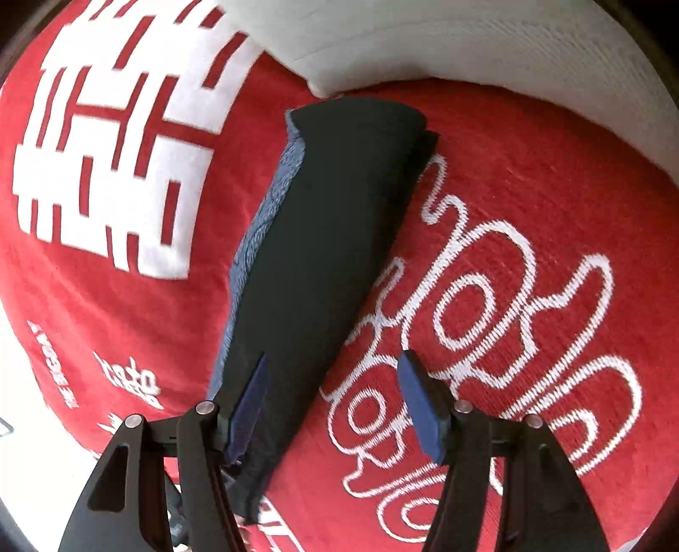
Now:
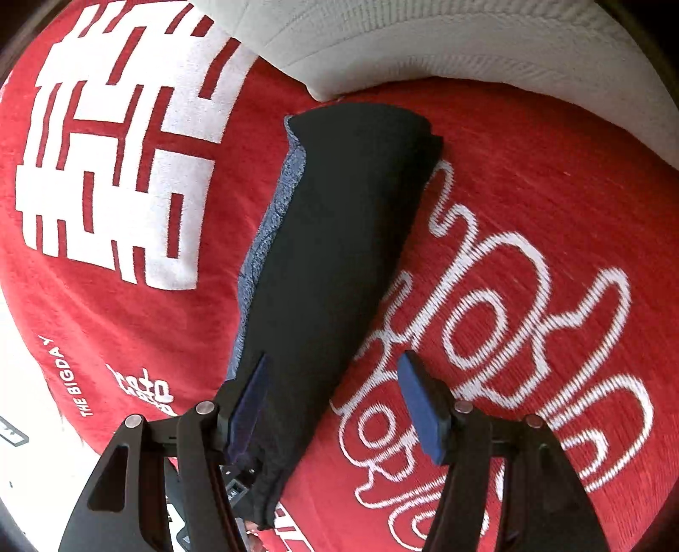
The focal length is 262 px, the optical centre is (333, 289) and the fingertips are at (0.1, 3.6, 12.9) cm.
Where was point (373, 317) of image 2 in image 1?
[364, 303]
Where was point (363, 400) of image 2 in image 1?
[353, 385]
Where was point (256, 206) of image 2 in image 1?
[252, 197]
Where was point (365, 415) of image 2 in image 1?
[355, 400]
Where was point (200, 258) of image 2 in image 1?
[193, 247]
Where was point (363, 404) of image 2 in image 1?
[353, 390]
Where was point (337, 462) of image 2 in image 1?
[325, 449]
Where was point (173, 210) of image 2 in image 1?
[169, 198]
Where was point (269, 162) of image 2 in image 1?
[267, 155]
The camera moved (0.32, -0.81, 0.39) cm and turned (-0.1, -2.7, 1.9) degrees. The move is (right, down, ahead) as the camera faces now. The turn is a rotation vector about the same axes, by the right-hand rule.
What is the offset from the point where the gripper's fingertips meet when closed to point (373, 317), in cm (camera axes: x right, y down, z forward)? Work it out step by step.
Match in image 1: (364, 303)
Lens distortion: small
Corrected for the turn = (364, 303) rotated by (0.1, 2.7, -1.9) degrees = (377, 301)
Disparity in y = 301 − 317 = -16 px
Pixels from centre = 301 − 289 = 12 px
Depth = (focal length × move down − pixels from centre × move ahead) ÷ disparity = (262 × (-0.81) − 12 × 0.39) ÷ (-16) = (-212.22 − 4.68) ÷ (-16) = -216.9 ÷ (-16) = 13.6 cm
Right of the camera = (x − centre x) × depth ÷ focal length = (373 − 333) × 13.6 ÷ 262 = 2.1 cm
Down from the camera = (y − centre y) × depth ÷ focal length = (317 − 289) × 13.6 ÷ 262 = 1.5 cm
From the fingertips = (right, down, depth) − fingertips = (2.1, 1.5, 13.6) − (0.1, 3.6, 12.9) = (2.0, -2.1, 0.7) cm
If I closed now, would that point be between the fingertips? no
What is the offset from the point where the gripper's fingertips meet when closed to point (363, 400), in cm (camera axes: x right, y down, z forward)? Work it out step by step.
Match in image 1: (353, 385)
Lens distortion: too large to triangulate
Estimated depth ≈ 13.1 cm
Right of the camera ≈ 1.6 cm
Down from the camera ≈ 5.9 cm
From the fingertips = (right, down, depth) − fingertips = (1.6, 5.9, 13.1) − (0.1, 3.6, 12.9) = (1.5, 2.3, 0.2) cm
If I closed now, would that point be between the fingertips? no
